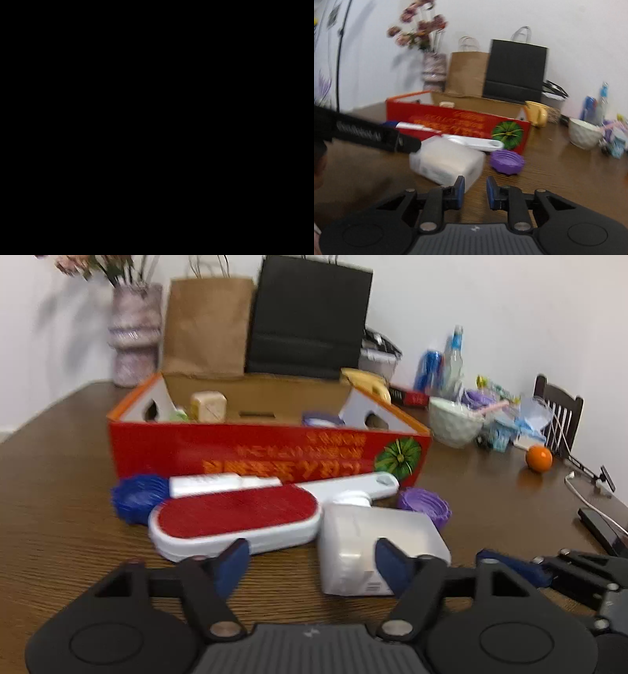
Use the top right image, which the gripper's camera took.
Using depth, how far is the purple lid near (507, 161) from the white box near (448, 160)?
9.6 cm

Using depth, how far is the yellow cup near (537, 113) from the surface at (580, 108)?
35.9 cm

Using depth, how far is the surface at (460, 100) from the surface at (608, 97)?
75.6 cm

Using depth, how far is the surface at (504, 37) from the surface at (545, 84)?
32.0 cm

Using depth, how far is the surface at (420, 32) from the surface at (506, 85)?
46.6 cm

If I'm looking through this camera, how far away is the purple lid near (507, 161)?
23.4 cm

